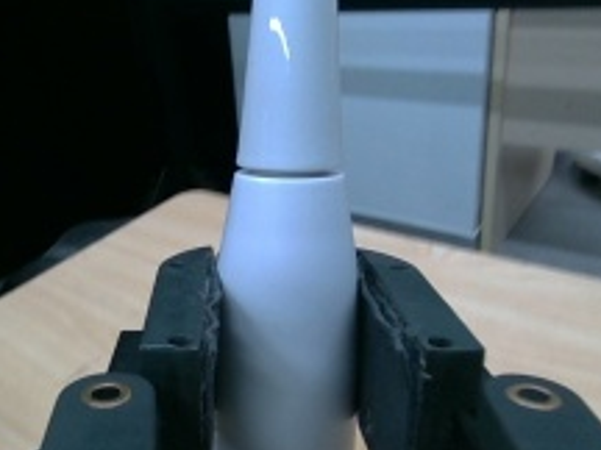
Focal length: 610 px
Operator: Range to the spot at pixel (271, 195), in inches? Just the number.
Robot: 3.6
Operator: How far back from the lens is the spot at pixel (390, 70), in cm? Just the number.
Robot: 145.9
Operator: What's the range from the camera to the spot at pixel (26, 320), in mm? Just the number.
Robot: 477
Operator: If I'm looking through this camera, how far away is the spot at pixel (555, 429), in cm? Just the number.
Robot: 6.7
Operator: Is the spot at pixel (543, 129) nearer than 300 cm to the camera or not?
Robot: Yep.
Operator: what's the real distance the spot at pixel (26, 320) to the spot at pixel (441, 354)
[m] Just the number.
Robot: 0.475
